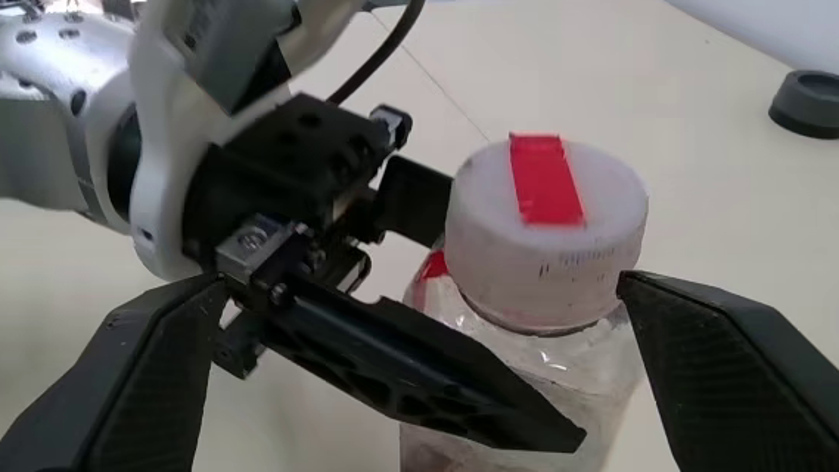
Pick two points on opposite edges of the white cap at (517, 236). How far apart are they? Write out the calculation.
Real span ≈ 3.8 cm
Edges: (446, 236), (642, 236)
Span in pixels = 642 - 446 = 196 px
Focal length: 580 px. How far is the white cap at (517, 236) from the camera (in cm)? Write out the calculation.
Depth = focal length × real span / span in pixels = 580 × 3.8 / 196 = 11.2 cm
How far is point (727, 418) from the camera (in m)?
0.07
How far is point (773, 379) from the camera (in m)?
0.07
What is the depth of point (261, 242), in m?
0.14
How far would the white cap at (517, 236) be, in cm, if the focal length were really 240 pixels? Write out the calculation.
Depth = focal length × real span / span in pixels = 240 × 3.8 / 196 = 4.7 cm
